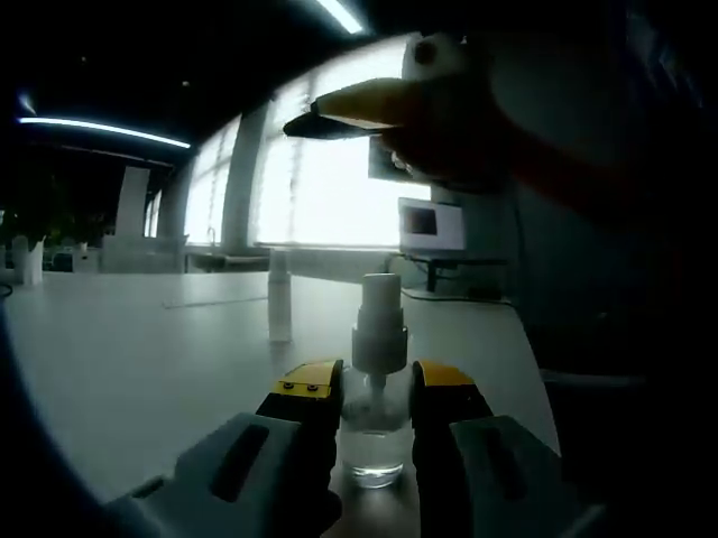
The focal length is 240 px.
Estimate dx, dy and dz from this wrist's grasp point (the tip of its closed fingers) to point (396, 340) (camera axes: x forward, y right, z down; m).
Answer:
(-0.037, 0.016, -0.019)

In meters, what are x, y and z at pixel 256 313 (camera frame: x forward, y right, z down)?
(0.433, -0.209, 0.111)

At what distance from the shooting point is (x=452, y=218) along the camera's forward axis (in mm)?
981

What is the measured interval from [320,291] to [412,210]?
1.642ft

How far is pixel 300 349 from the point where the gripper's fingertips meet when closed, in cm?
18.3

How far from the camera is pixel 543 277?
2.562 feet

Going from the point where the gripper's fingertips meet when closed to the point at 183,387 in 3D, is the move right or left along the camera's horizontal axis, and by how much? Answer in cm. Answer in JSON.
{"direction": "left", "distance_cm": 15.2}

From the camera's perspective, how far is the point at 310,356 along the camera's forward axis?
0.836 ft

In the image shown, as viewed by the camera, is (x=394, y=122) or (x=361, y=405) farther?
(x=394, y=122)

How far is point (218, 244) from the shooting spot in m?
2.42

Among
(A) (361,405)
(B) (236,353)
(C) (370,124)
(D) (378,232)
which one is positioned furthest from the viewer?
(D) (378,232)

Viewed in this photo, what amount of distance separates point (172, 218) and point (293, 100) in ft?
11.20

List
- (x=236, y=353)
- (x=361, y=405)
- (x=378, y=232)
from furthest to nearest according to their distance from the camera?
(x=378, y=232) > (x=236, y=353) > (x=361, y=405)

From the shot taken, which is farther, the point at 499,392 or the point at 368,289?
the point at 499,392

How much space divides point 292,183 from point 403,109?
1.87 metres

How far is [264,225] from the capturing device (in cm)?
198.6

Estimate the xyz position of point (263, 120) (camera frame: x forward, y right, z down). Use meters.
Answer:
(2.126, -1.070, -1.480)

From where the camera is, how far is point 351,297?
0.68 metres

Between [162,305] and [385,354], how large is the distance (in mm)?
519

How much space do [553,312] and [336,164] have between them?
1.58m

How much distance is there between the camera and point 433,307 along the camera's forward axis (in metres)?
0.56

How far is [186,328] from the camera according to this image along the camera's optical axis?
0.29 m

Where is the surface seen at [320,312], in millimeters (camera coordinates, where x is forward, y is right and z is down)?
(484, -87, 114)

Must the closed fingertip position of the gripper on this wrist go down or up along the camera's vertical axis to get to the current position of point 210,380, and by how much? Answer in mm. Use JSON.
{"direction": "down", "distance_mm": 63}

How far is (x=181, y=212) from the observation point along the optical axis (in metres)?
3.19

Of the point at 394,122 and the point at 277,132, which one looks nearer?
the point at 394,122

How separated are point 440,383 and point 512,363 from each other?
0.21 meters
